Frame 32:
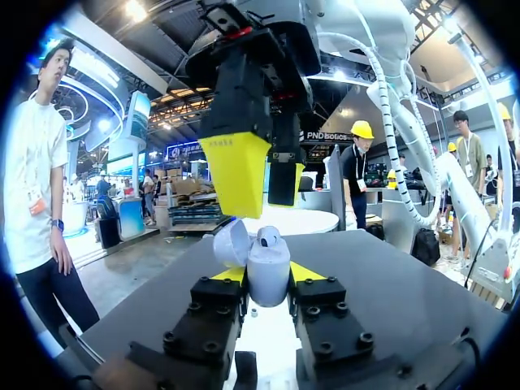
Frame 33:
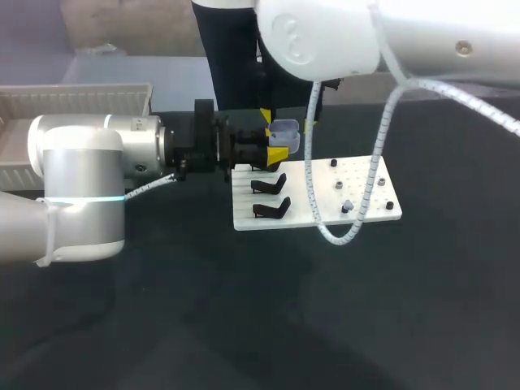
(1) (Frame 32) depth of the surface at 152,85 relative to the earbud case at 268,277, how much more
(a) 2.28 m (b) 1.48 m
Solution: (a) 2.28 m
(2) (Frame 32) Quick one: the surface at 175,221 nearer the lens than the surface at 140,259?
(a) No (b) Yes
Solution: (a) No
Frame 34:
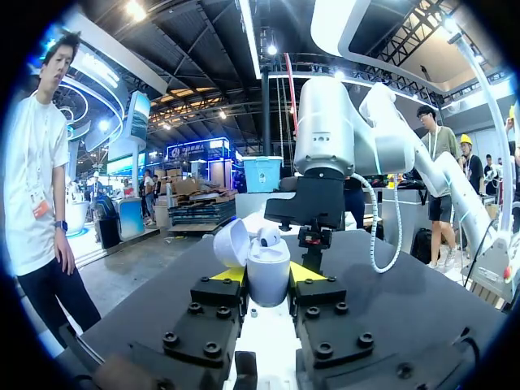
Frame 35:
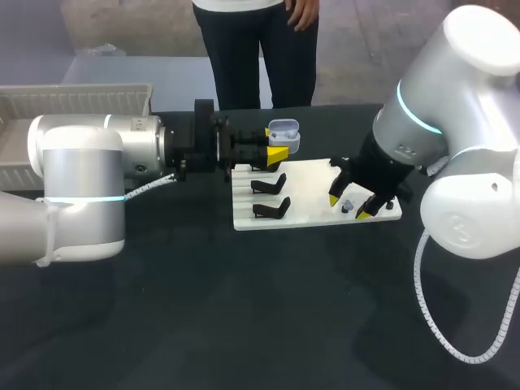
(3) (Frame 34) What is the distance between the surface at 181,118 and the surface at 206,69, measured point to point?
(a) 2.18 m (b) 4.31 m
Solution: (a) 2.18 m
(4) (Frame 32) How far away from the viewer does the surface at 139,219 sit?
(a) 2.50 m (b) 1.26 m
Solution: (a) 2.50 m
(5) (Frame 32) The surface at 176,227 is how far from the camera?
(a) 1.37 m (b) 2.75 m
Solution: (b) 2.75 m
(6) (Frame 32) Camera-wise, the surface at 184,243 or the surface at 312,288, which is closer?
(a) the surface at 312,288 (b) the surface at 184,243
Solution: (a) the surface at 312,288
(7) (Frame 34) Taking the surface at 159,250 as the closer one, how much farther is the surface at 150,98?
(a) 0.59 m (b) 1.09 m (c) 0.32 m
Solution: (a) 0.59 m
